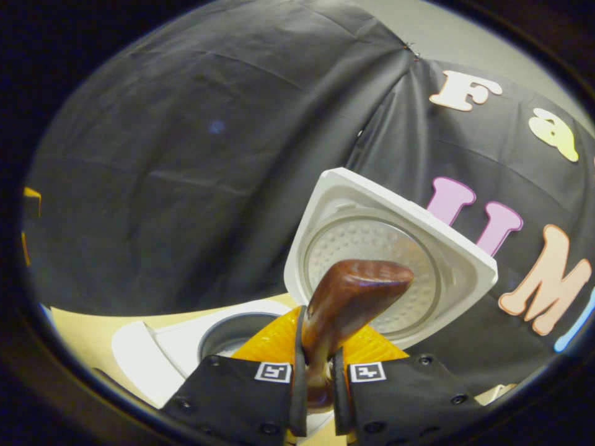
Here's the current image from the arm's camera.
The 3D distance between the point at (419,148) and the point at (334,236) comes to 23.6in.
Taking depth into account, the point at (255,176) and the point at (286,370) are 19.6in apart.
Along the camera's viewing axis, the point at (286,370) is 2.4in out.
